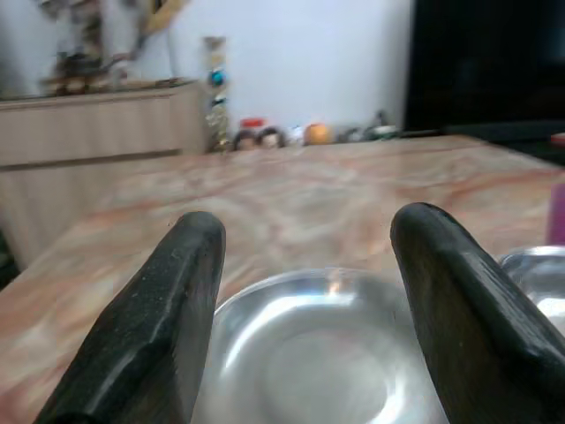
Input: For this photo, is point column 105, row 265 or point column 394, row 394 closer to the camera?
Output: Point column 394, row 394
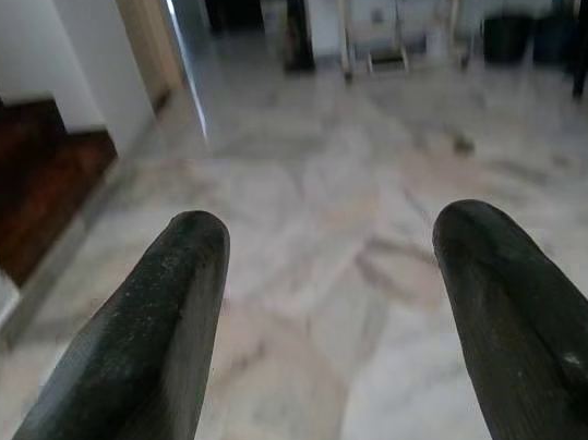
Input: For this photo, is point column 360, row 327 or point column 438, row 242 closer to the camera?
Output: Point column 438, row 242
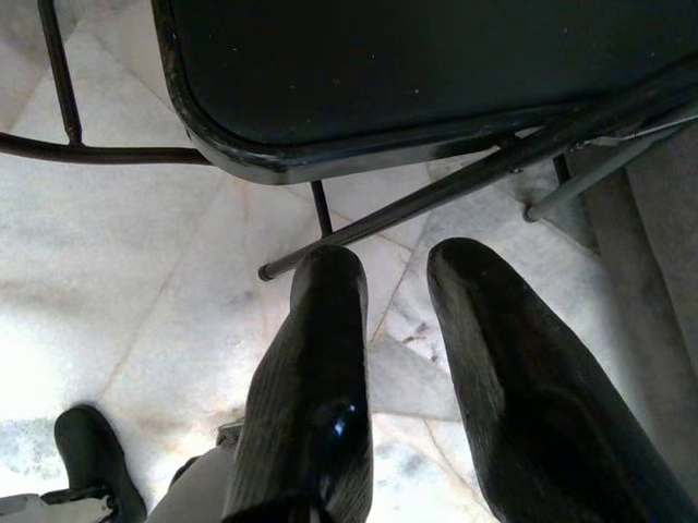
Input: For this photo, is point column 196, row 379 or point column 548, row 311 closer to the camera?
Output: Point column 548, row 311
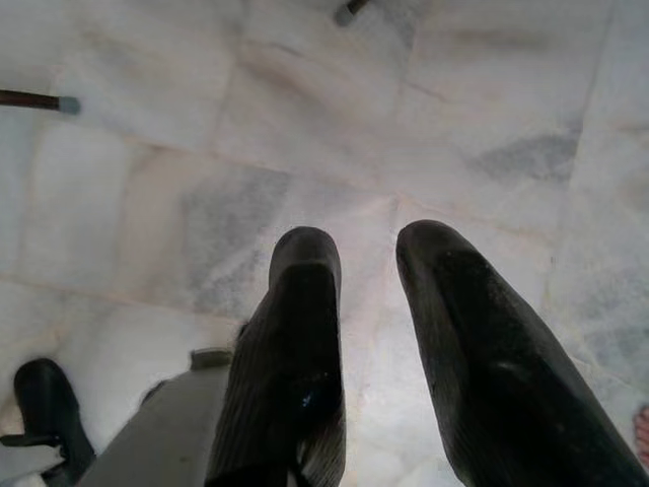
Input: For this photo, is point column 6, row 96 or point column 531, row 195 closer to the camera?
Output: Point column 6, row 96
